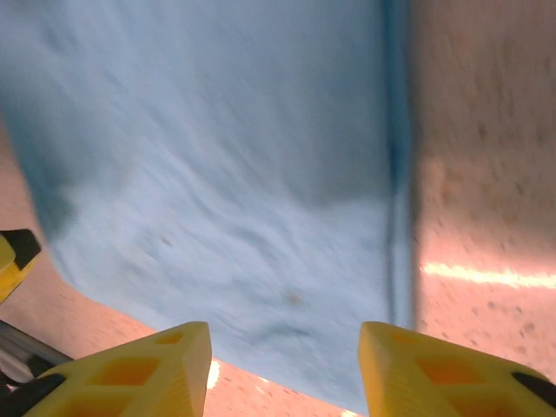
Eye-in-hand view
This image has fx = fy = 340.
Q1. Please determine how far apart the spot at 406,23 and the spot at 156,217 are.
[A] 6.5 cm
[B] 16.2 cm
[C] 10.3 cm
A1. B

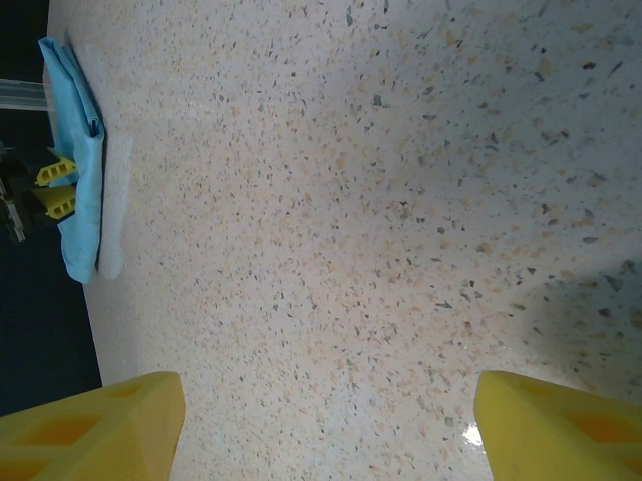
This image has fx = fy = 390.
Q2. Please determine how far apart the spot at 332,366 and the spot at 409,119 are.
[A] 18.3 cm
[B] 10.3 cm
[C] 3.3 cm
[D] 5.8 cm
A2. B

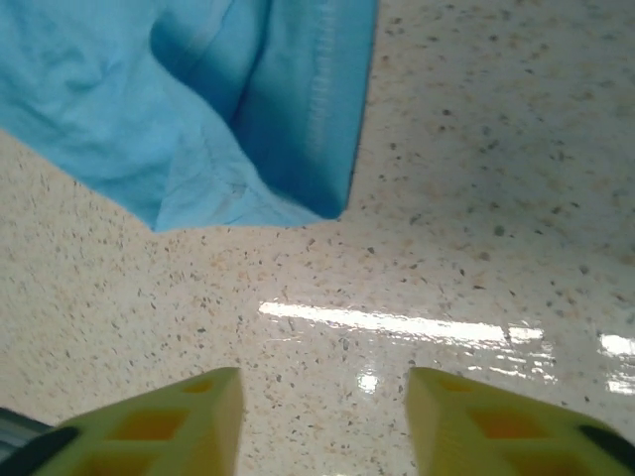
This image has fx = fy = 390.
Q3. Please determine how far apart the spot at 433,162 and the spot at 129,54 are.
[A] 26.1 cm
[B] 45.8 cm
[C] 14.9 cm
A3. C

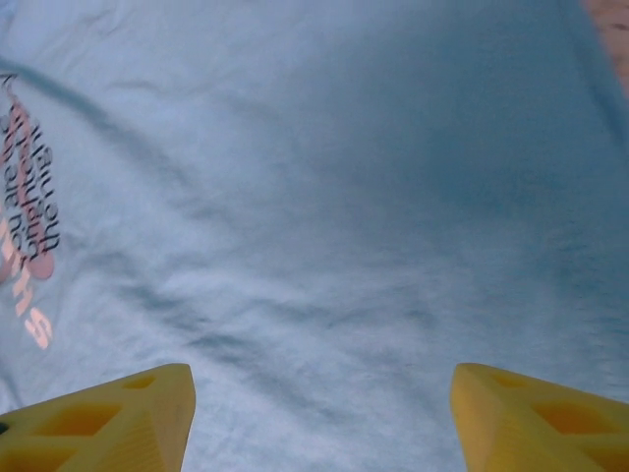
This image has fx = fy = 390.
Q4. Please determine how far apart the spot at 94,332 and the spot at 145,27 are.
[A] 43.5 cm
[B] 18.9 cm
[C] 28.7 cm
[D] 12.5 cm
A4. B

